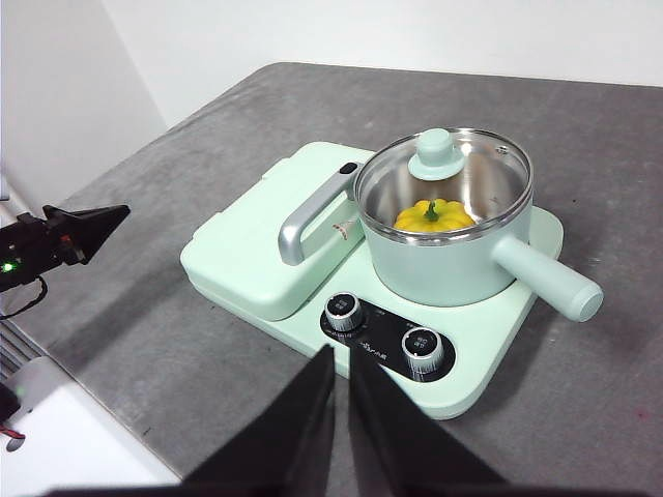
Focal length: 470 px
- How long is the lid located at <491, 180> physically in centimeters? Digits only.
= 15.3
